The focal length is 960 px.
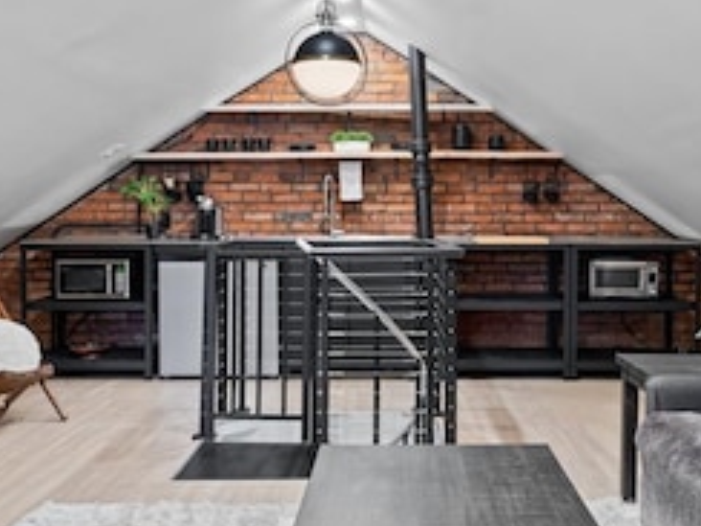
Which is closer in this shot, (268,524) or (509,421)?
(268,524)

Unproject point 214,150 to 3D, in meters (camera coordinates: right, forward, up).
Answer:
(-1.03, 7.35, 0.86)

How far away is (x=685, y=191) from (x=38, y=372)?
3.58m

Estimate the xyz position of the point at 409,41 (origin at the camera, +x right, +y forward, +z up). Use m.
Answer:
(0.40, 6.35, 1.48)

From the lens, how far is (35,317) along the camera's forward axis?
23.9 feet

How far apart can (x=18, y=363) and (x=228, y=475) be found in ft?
4.92

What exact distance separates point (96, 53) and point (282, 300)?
5.68 feet

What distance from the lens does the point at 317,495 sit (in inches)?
86.6

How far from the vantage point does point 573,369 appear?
629 cm

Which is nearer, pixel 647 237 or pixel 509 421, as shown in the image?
pixel 509 421

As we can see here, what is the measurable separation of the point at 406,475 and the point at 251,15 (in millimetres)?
3770

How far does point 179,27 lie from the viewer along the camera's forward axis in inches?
194

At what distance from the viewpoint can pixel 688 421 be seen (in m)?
2.78

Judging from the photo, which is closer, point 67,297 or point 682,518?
point 682,518

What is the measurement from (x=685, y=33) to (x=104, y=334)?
5295 mm

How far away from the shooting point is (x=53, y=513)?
3.51m

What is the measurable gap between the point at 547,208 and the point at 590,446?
308 cm

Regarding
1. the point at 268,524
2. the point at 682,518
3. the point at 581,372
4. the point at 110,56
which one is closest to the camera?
the point at 682,518

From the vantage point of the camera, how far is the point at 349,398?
19.5ft

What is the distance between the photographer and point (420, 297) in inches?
183

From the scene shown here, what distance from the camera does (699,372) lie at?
3.18m

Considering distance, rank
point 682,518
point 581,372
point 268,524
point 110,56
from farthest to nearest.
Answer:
point 581,372 → point 110,56 → point 268,524 → point 682,518

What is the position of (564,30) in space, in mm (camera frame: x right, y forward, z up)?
(849, 3745, 921)
